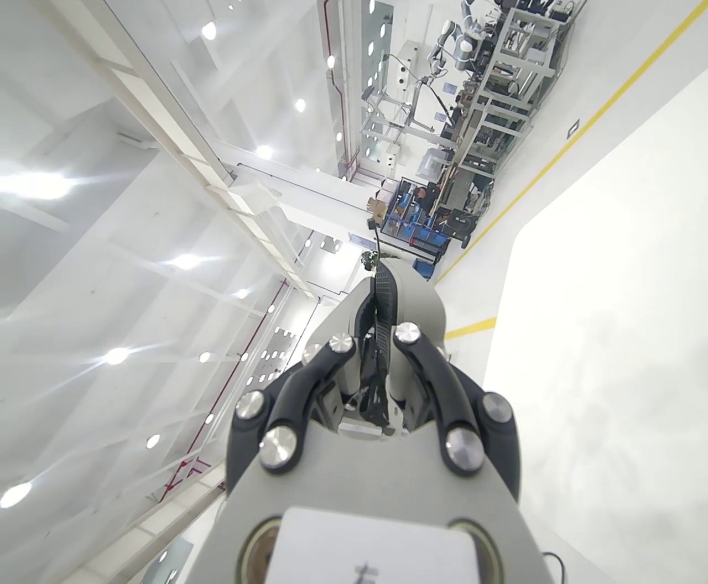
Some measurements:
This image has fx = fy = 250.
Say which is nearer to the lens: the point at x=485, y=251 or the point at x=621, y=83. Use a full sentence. Looking at the point at x=485, y=251 and the point at x=621, y=83, the camera sits closer to the point at x=621, y=83.
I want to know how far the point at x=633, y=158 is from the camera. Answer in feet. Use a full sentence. In camera coordinates, the point at x=633, y=158 has a depth of 1.3 feet.
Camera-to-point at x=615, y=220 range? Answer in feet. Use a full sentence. Judging by eye, the point at x=615, y=220 is 1.3 feet from the camera.
